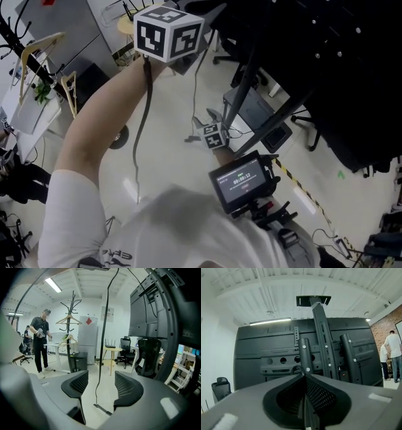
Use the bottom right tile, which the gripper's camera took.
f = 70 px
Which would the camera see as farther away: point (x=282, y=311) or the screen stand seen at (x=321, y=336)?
Point (x=282, y=311).
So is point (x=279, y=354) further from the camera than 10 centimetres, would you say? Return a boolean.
True
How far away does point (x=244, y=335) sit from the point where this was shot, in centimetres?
45.4 centimetres.
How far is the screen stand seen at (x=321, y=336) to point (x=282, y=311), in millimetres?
2010 millimetres.
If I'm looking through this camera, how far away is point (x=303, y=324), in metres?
0.480 metres.
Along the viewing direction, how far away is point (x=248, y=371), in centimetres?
39.0 centimetres.
